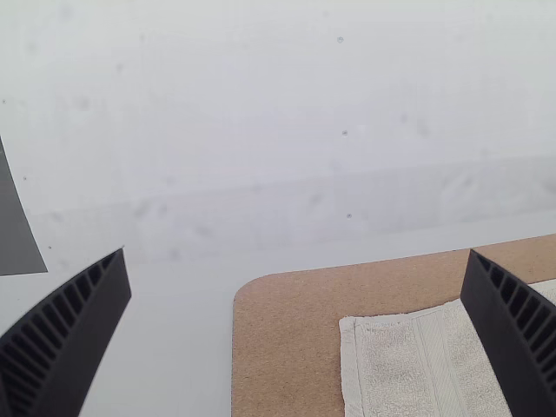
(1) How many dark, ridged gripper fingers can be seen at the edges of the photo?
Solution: Two gripper fingers
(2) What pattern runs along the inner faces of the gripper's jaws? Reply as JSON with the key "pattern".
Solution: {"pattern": "parallel ridges"}
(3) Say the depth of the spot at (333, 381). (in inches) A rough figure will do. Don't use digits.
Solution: thirteen inches
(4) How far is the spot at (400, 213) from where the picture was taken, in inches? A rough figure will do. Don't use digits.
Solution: thirty-two inches
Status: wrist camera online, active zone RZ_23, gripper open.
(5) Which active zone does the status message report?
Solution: RZ_23
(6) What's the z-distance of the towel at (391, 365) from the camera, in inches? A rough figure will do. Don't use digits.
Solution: fourteen inches
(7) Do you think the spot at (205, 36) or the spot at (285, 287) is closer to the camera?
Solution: the spot at (285, 287)
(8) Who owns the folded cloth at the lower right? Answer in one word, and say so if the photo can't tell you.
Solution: Unknown
